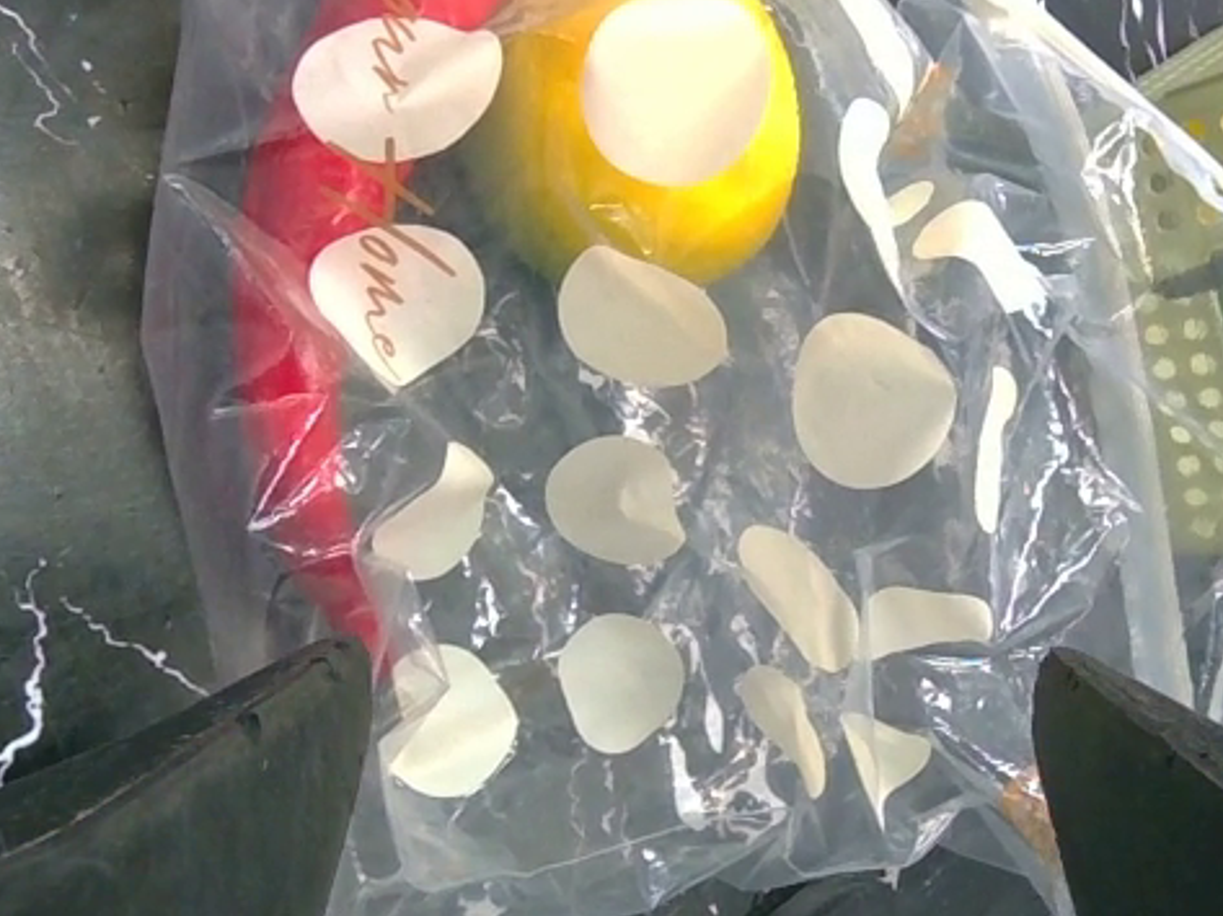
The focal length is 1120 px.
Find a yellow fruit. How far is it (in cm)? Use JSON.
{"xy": [647, 86], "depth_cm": 16.4}
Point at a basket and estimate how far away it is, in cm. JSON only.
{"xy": [1211, 89], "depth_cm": 39.0}
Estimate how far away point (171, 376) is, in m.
0.161
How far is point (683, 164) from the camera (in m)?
0.171
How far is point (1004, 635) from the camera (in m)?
0.216
